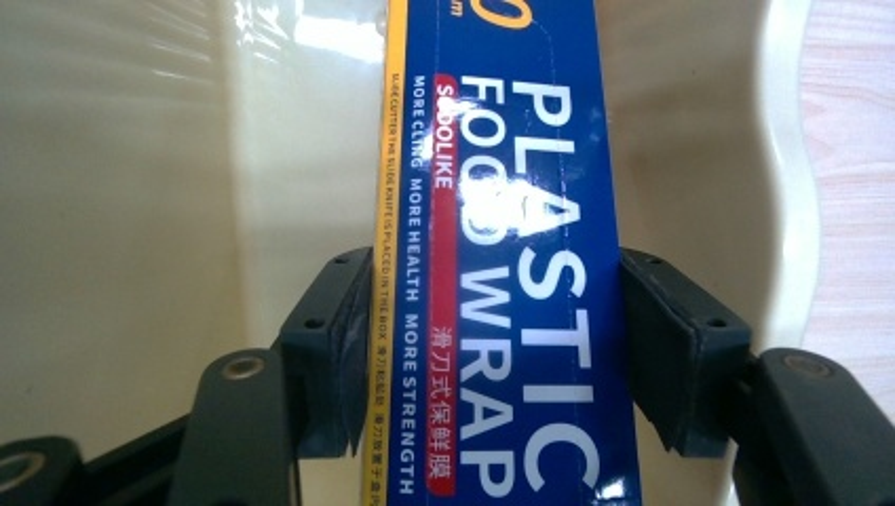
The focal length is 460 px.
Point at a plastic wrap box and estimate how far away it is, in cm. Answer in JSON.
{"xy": [497, 262], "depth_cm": 8.9}
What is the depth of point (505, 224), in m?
0.091
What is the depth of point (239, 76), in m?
0.198
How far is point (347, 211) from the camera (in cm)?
22.4
